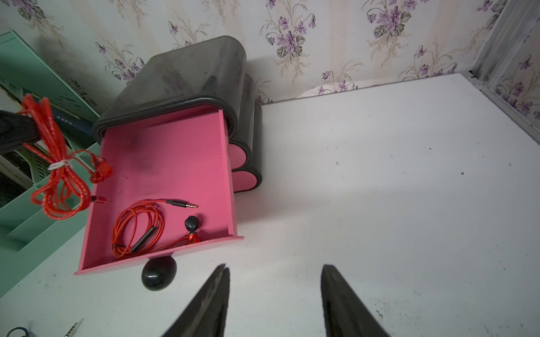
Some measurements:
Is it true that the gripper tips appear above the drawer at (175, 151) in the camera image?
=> no
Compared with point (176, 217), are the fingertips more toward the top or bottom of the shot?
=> bottom
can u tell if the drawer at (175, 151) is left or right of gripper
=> left
